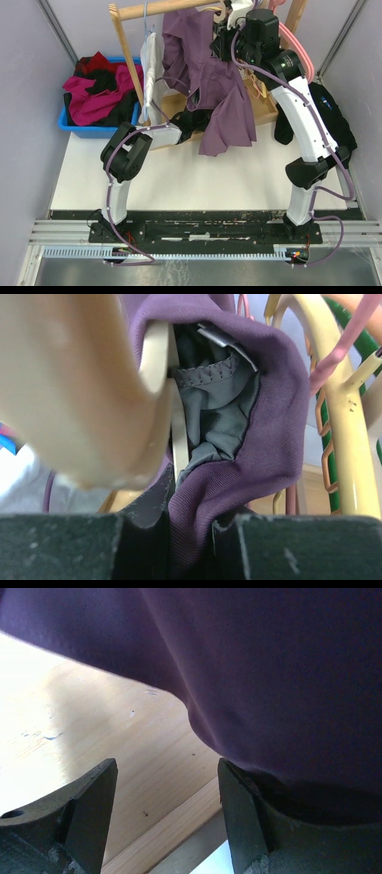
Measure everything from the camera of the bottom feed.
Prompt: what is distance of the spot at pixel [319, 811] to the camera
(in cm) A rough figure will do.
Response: 8 centimeters

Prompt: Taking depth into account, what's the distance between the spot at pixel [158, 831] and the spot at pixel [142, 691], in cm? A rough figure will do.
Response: 10 centimeters

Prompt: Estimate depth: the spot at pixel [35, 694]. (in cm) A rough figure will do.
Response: 16 centimeters

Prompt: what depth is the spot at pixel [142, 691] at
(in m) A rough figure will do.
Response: 0.18 meters

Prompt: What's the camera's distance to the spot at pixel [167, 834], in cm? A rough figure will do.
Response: 18 centimeters

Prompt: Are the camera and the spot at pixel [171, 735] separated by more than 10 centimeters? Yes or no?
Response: yes

